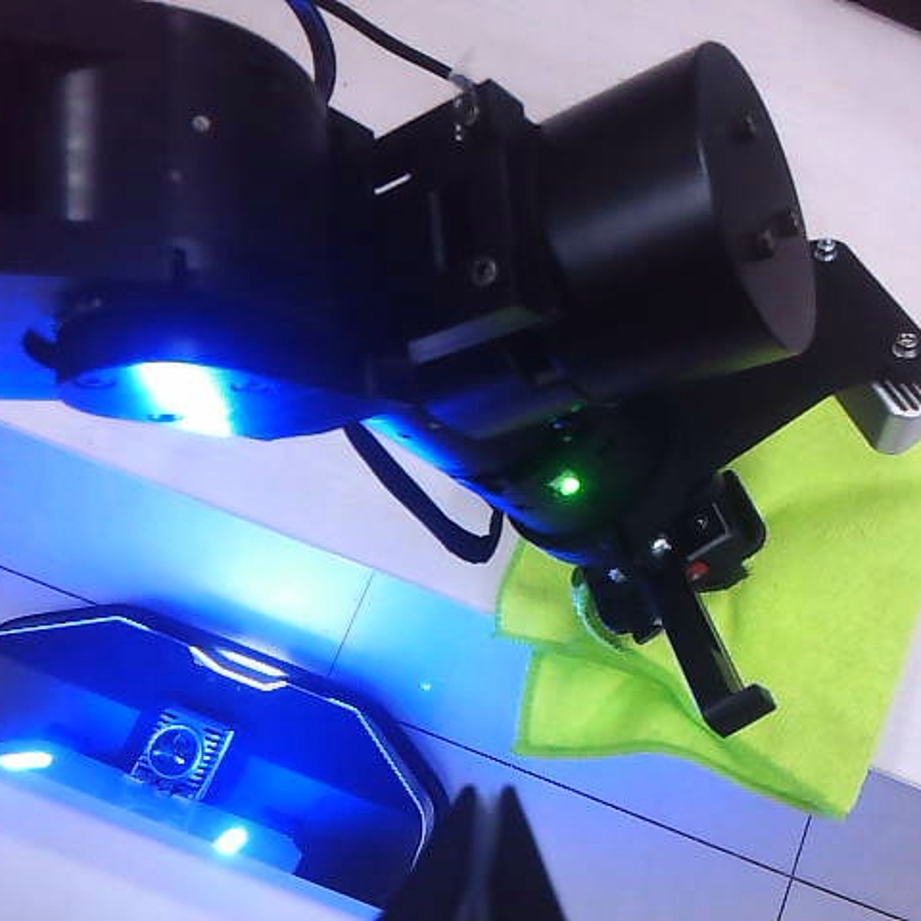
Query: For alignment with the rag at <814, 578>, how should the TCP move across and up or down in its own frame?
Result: right by 10.1 cm, down by 13.7 cm
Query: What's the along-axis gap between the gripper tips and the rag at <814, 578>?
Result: roughly 20.7 cm
